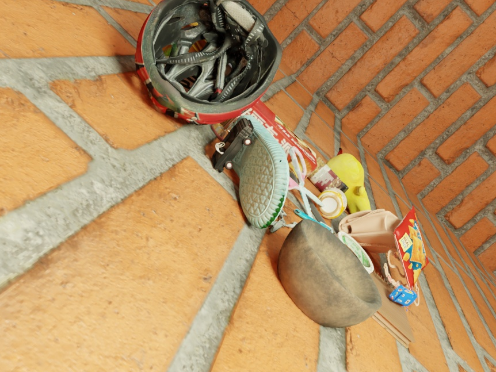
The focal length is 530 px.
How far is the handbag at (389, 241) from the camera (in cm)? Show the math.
Opposite edges: (351, 213), (418, 304)
True size ≈ 23.6 cm
Size in pixels = sqrt((418 - 351)^2 + (304 - 213)^2) = 113 px
Depth = focal length * true size / size in pixels = 530 * 23.6 / 113 = 110.7 cm
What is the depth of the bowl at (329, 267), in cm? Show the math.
Opposite edges: (287, 234), (370, 317)
True size ≈ 16.3 cm
Size in pixels = sqrt((370 - 287)^2 + (317 - 234)^2) = 117 px
Depth = focal length * true size / size in pixels = 530 * 16.3 / 117 = 73.8 cm
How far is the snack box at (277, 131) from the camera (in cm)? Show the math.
Opposite edges: (253, 104), (313, 171)
True size ≈ 20.3 cm
Size in pixels = sqrt((313 - 253)^2 + (171 - 104)^2) = 90 px
Depth = focal length * true size / size in pixels = 530 * 20.3 / 90 = 119.5 cm
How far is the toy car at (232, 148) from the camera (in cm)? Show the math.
Opposite edges: (251, 122), (213, 167)
True size ≈ 9.4 cm
Size in pixels = sqrt((251 - 213)^2 + (167 - 122)^2) = 59 px
Depth = focal length * true size / size in pixels = 530 * 9.4 / 59 = 84.4 cm
